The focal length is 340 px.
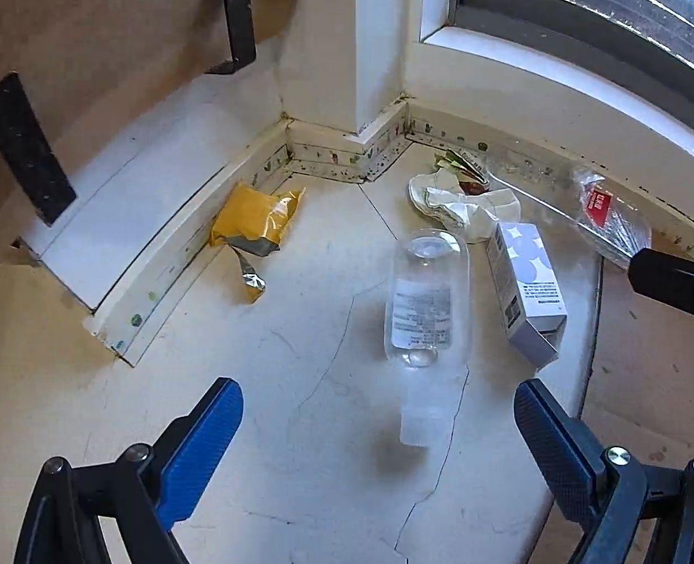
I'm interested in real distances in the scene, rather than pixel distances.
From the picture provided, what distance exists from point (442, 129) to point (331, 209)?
0.167 meters

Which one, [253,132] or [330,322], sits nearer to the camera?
[330,322]

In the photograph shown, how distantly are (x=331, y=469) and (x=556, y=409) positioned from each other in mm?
150

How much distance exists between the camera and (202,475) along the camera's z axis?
7.9 cm

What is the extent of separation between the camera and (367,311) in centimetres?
24.8

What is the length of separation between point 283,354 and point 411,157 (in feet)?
0.802

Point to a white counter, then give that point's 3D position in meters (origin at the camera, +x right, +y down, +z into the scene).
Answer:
(320, 494), at (-0.019, 0.128, 0.180)

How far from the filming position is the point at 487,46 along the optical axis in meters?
0.292

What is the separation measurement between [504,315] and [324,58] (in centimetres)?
26.0

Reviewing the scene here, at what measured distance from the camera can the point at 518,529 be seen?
0.154 meters

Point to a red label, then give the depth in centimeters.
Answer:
(598, 202), 26.1 centimeters

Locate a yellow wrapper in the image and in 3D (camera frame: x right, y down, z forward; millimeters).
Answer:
(253, 221), at (-72, -46, 255)

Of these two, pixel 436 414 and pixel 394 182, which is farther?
pixel 394 182

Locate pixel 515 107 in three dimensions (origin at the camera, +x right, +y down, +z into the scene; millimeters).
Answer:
(173, -185, 294)

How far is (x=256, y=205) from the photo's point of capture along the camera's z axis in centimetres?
26.0

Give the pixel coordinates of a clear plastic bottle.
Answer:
(428, 311)

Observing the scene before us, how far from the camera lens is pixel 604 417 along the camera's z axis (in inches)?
7.05

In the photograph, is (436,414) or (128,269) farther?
(128,269)

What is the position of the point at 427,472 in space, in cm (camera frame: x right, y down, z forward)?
(4.7, 11.7, 18.3)

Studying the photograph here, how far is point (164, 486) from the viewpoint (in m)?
0.062

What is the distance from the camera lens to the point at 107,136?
0.482 feet
